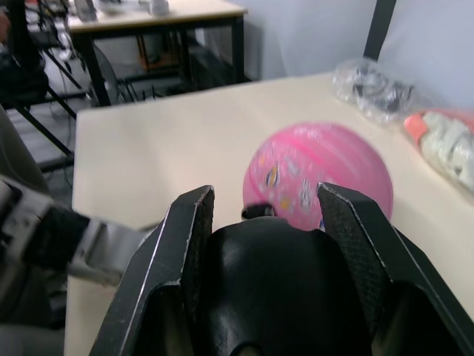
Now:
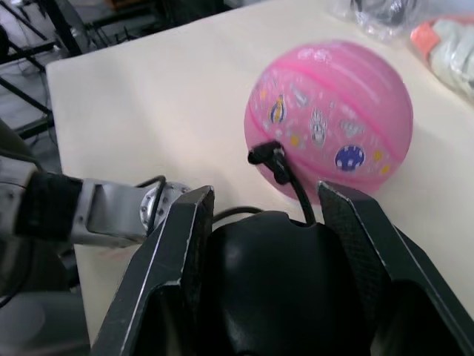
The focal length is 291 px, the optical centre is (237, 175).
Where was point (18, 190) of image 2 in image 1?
[34, 219]
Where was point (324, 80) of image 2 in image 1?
[314, 155]
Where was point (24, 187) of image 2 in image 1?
[39, 218]
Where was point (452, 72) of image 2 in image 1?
[440, 159]
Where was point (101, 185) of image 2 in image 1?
[106, 225]
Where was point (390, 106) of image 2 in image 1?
[371, 183]
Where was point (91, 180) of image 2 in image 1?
[98, 219]
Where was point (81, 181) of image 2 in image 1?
[89, 219]
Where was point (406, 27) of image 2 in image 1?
[401, 115]
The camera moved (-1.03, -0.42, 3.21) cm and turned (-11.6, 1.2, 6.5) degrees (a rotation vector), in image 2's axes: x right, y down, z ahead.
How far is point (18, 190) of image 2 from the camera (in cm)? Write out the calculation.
Same point in image 1: (34, 219)
Lens distortion: too large to triangulate
Estimated depth ≈ 22.6 cm
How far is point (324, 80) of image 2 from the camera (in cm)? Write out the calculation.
Same point in image 1: (314, 155)
Lens distortion: small
Corrected for the turn = (314, 155) rotated by (11.6, -1.2, -6.5) degrees = (304, 86)
Shift in x = 304 - 324 = -20 px
Pixels from centre = 304 - 237 = 67 px
Depth = (focal length × move right - pixels from centre × move ahead) / shift = (291 × (-1.03) - 67 × 3.21) / (-20) = (-299.73 - 215.07) / (-20) = -514.8 / (-20) = 25.7 cm
